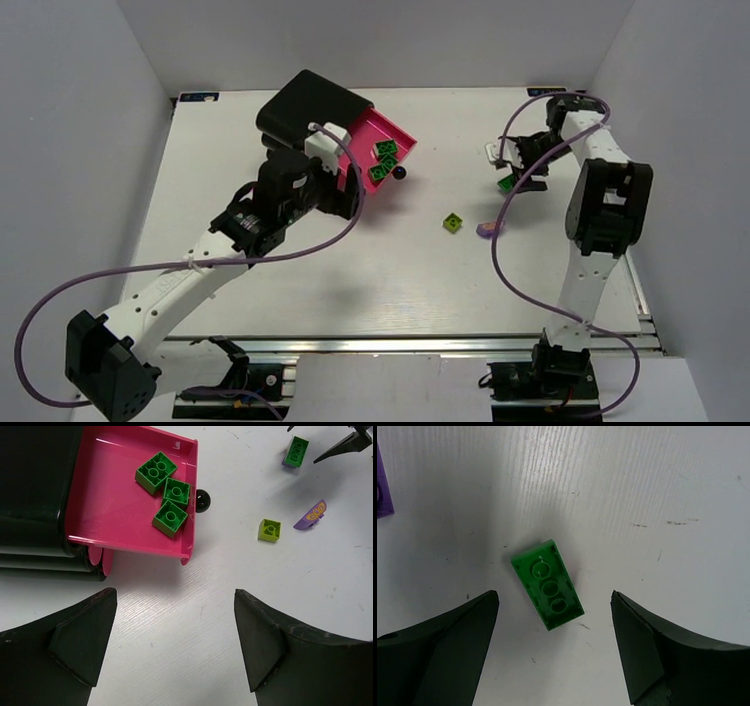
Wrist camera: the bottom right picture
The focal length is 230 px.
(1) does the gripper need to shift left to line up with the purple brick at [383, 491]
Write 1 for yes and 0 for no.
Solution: 1
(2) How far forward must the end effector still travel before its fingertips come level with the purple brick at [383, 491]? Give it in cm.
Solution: 4.6 centimeters
